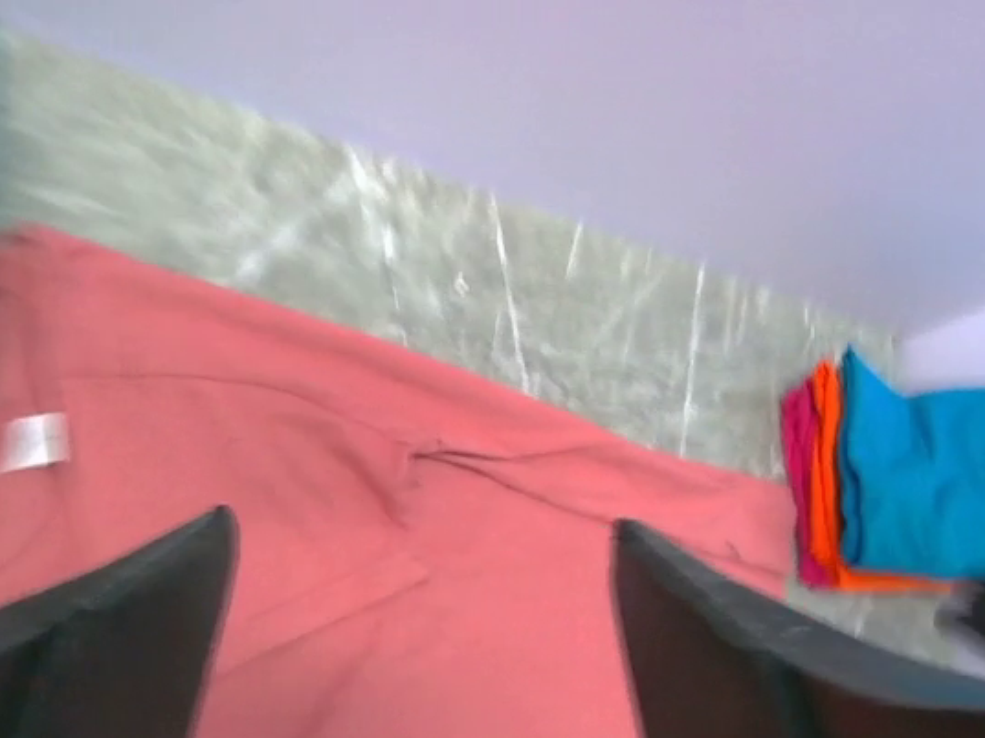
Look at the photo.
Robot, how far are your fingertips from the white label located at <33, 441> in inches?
12.4

